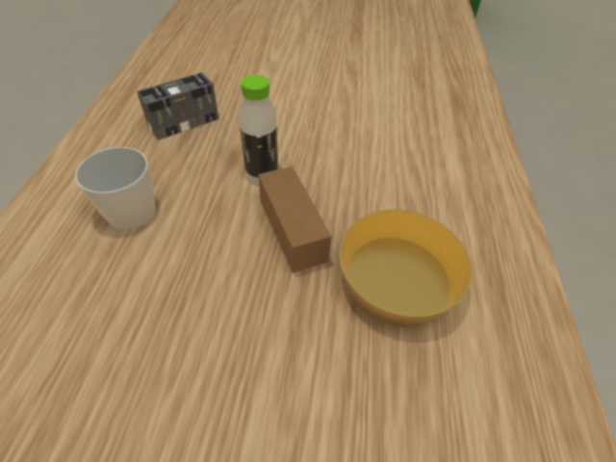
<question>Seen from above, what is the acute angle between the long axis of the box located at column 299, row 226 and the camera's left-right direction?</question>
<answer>About 68 degrees</answer>
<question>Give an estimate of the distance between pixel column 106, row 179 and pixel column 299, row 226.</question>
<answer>About 0.240 m</answer>
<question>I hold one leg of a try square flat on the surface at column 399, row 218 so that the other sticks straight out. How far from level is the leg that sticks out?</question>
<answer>About 13 degrees</answer>
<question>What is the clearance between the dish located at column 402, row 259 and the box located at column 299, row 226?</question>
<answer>About 0.010 m</answer>
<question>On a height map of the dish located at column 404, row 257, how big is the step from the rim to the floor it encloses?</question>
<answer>About 0.037 m</answer>
